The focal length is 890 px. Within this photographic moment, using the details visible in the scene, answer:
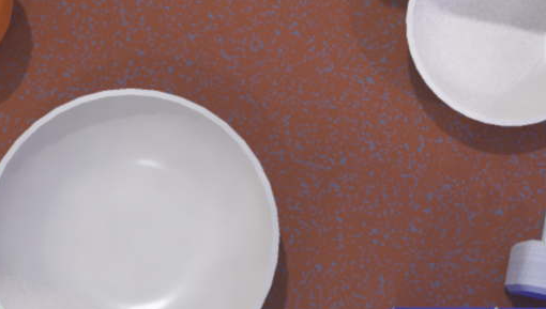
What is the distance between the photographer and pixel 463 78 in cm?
49.1

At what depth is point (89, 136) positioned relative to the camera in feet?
1.494

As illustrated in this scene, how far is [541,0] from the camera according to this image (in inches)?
19.68

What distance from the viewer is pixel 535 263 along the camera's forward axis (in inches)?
17.58

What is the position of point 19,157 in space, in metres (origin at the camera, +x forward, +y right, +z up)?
(0.434, -0.126, -0.001)

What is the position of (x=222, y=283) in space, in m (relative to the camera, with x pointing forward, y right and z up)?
(0.454, -0.026, -0.067)

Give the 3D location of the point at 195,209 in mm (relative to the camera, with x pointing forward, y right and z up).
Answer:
(468, -41, -29)

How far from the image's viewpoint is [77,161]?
0.459m

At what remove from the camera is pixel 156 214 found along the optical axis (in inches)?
18.34

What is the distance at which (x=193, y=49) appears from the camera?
487 mm

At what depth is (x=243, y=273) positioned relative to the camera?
448mm

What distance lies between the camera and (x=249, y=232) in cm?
45.1

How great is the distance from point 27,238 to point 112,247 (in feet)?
0.146
